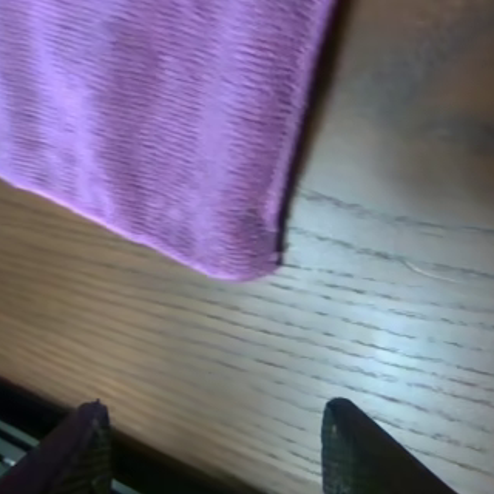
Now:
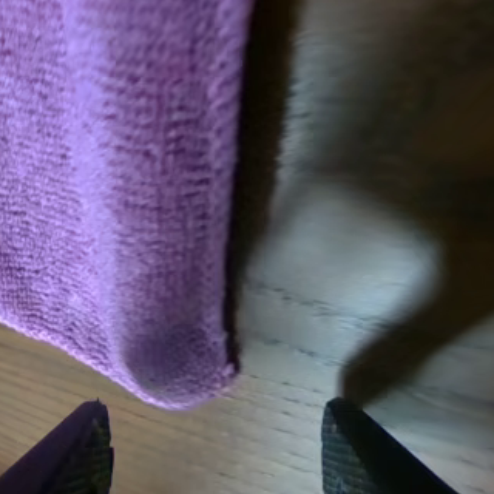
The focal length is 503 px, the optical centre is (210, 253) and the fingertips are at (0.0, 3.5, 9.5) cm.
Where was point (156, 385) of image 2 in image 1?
[224, 260]
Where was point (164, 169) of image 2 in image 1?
[268, 99]
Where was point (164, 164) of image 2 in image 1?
[269, 96]
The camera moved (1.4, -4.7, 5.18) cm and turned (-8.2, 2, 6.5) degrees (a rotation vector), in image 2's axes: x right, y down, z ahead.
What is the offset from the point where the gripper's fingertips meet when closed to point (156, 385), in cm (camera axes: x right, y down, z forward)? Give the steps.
Same point in image 1: (224, 260)
Lens distortion: small
Without the rotation = (224, 260) rotated by (8.2, -2, -6.5) degrees = (203, 187)
Parallax in y = 187 − 385 = -198 px
Pixels from centre = 187 − 253 = -66 px
Depth = (focal length × move down − pixels from centre × move ahead) / parallax = (503 × (-4.7) − (-66) × 5.18) / (-198) = (-2364.1 − (-341.88)) / (-198) = -2022.22 / (-198) = 10.2 cm
Right of the camera = (x − centre x) × depth / focal length = (156 − 210) × 10.2 / 503 = -1.1 cm
Down from the camera = (y − centre y) × depth / focal length = (385 − 253) × 10.2 / 503 = 2.7 cm
From the fingertips = (right, down, depth) − fingertips = (-1.1, 2.7, 10.2) − (0.0, 3.5, 9.5) = (-1.1, -0.8, 0.7) cm
Would closing now pinch that exact spot? maybe
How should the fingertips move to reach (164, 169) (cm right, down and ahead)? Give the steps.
Same point in image 1: (268, 99)
Lens distortion: small
Without the rotation = (268, 99) rotated by (8.2, -2, -6.5) degrees = (230, 12)
Parallax in y = 12 − 169 = -157 px
Pixels from centre = 12 − 253 = -241 px
Depth = (focal length × move down − pixels from centre × move ahead) / parallax = (503 × (-4.7) − (-241) × 5.18) / (-157) = (-2364.1 − (-1248.38)) / (-157) = -1115.72 / (-157) = 7.1 cm
Right of the camera = (x − centre x) × depth / focal length = (164 − 210) × 7.1 / 503 = -0.6 cm
Down from the camera = (y − centre y) × depth / focal length = (169 − 253) × 7.1 / 503 = -1.2 cm
From the fingertips = (right, down, depth) − fingertips = (-0.6, -1.2, 7.1) − (0.0, 3.5, 9.5) = (-0.6, -4.7, -2.4) cm
Would closing now pinch that exact spot? no
